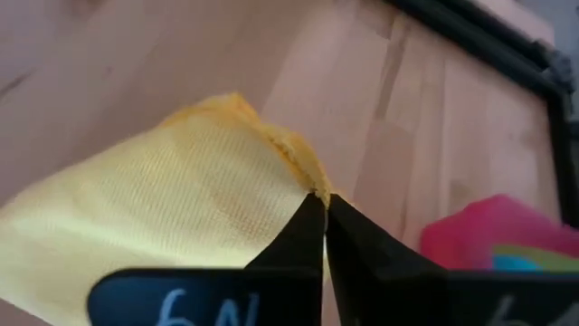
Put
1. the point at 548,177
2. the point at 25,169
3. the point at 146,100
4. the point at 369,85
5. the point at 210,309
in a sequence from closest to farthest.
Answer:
the point at 210,309 < the point at 25,169 < the point at 146,100 < the point at 369,85 < the point at 548,177

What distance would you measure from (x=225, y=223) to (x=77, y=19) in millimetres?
183

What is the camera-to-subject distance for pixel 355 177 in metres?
0.24

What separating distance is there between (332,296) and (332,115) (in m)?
0.20

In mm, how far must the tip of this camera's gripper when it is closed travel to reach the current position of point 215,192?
83

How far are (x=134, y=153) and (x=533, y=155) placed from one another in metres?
0.42

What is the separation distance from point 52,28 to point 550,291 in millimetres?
276

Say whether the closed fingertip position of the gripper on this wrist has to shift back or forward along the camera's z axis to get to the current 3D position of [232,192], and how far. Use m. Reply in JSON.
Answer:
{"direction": "forward", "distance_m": 0.062}

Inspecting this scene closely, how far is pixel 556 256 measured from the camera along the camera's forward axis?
8.20 inches

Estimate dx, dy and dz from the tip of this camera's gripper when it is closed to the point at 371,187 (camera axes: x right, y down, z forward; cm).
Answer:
(6.0, 0.2, 13.8)

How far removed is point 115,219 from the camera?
171 millimetres

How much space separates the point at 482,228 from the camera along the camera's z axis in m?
0.19

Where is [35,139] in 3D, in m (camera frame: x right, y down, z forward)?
(-0.150, -0.014, 0.172)

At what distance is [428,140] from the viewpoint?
0.29 meters

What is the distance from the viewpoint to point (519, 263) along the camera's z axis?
193 mm

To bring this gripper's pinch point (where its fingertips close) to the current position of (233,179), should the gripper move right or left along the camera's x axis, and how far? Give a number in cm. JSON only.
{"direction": "left", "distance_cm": 4.2}

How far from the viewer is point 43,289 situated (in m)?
0.15

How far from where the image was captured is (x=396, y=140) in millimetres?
276

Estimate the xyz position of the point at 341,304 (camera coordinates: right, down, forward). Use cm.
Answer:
(1.3, 3.3, 6.9)

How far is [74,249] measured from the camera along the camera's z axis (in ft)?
0.53

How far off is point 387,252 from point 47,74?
0.23m

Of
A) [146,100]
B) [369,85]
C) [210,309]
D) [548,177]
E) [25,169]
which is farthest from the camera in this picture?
[548,177]

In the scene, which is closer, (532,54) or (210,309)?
(210,309)

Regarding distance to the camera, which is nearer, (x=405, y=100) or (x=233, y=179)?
(x=233, y=179)

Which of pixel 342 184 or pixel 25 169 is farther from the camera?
pixel 342 184

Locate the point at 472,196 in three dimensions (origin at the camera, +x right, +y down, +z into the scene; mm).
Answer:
(182, 33, 285)

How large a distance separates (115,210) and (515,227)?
0.872 feet
